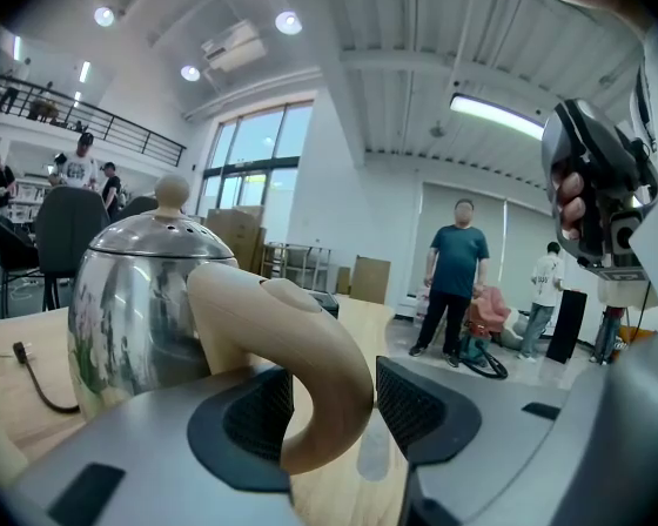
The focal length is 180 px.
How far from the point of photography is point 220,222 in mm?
2164

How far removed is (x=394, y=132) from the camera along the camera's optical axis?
2.278 metres

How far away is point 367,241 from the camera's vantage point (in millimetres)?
3220

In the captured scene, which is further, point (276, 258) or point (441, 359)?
point (276, 258)

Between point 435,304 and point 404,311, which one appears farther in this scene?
point 404,311

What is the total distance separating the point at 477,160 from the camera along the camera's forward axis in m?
2.279

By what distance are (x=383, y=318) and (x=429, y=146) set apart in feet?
10.179

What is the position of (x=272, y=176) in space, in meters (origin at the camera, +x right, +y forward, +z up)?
(-1.333, 3.861, 2.033)

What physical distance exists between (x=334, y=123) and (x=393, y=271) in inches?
129.86

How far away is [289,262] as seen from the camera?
287.3cm

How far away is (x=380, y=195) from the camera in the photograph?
311.4cm

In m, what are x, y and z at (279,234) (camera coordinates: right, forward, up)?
(-1.099, 3.824, 0.640)

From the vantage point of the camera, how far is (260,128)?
3907 millimetres

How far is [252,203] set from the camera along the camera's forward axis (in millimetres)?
3987

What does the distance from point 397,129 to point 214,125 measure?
5.455 m

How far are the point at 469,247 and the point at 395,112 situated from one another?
1.945 meters

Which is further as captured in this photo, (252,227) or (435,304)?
(252,227)

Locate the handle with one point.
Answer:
[306, 336]
